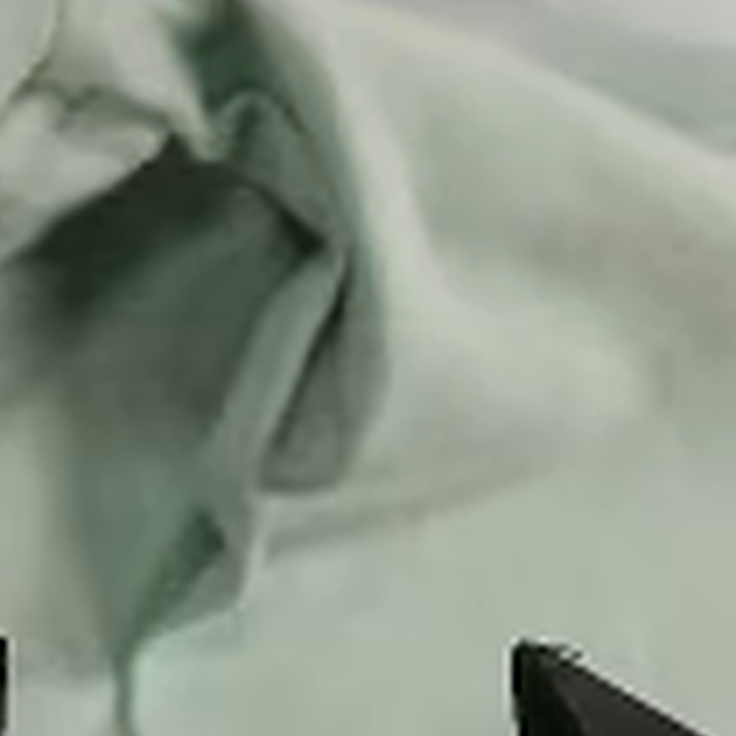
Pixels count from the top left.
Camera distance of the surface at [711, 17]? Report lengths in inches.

10.0 inches.

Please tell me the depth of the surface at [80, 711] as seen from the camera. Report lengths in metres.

0.200 metres.

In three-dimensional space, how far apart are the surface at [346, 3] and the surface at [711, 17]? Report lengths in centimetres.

6.9 centimetres.

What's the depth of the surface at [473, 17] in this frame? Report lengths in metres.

0.224 metres.

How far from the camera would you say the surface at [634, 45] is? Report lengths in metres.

0.244 metres.

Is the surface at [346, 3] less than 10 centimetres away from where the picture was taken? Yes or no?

No.

